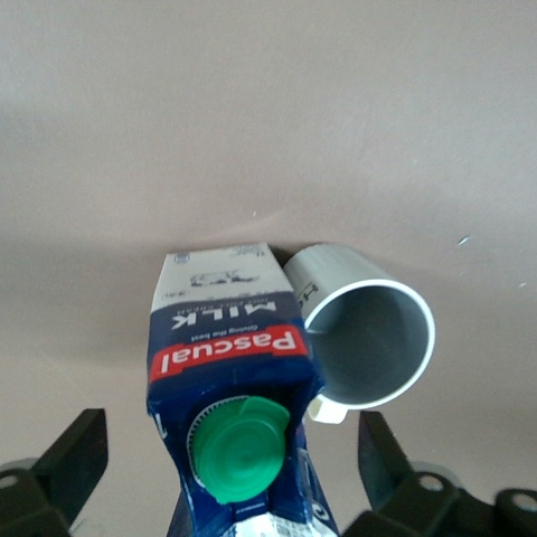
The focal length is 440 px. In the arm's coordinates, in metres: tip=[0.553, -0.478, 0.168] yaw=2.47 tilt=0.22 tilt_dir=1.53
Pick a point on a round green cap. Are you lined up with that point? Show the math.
Round green cap: pixel (237, 453)
Spot straight below the gripper: (232, 437)
Error right in the image ≈ 0.001 m
Error up in the image ≈ 0.003 m
Image right, in the arm's axes = (cos(yaw), sin(yaw)) = (cos(2.47), sin(2.47)) = (-0.783, 0.622)
Image up, in the arm's axes = (-sin(yaw), cos(yaw)) = (-0.622, -0.783)
Move = error right × image right + error up × image up = 0.001 × (-0.783, 0.622) + 0.003 × (-0.622, -0.783) = (-0.003, -0.002) m
New position = tip + move = (0.553, -0.478) + (-0.003, -0.002) = (0.550, -0.480) m
Distance to move = √((-0.003)² + (-0.002)²) = 0.004 m
Lined up (within 0.02 m)? 0.004 < 0.02, so yes
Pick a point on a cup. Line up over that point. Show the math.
Cup: pixel (369, 324)
Spot straight below the gripper: (232, 437)
Error right in the image ≈ 0.108 m
Error up in the image ≈ -0.016 m (as if seen from straight overhead; perspective puts the point's pixel above the landing spot)
Image right, in the arm's axes = (cos(yaw), sin(yaw)) = (cos(2.47), sin(2.47)) = (-0.783, 0.622)
Image up, in the arm's axes = (-sin(yaw), cos(yaw)) = (-0.622, -0.783)
Move = error right × image right + error up × image up = 0.108 × (-0.783, 0.622) + (-0.016) × (-0.622, -0.783) = (-0.075, 0.080) m
New position = tip + move = (0.553, -0.478) + (-0.075, 0.080) = (0.478, -0.398) m
Distance to move = √((-0.075)² + 0.080²) = 0.110 m
Lined up before the move (within 0.02 m)? 0.110 ≥ 0.02, so no
